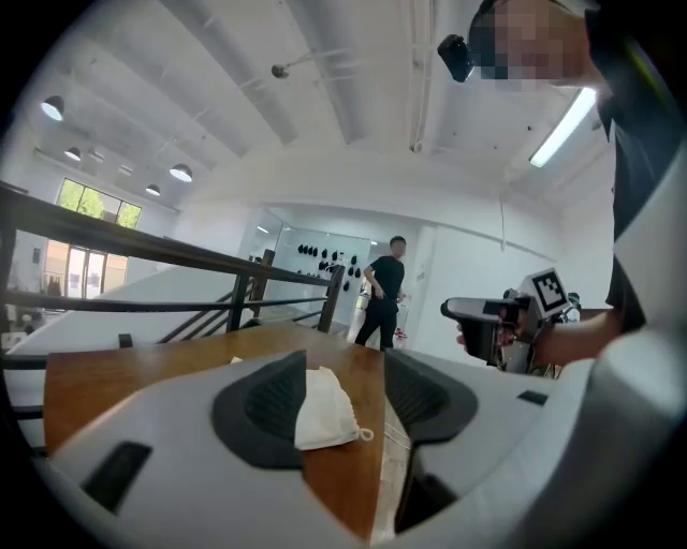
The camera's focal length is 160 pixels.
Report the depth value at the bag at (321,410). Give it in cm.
Estimated at 27.9cm.

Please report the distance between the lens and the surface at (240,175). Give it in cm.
348.5cm, roughly.

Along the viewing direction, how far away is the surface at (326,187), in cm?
It's about 270.1cm away.

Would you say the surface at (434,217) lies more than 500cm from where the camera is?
No.

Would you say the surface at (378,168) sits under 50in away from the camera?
No.

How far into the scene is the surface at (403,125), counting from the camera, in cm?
Roughly 211.1cm from the viewpoint.

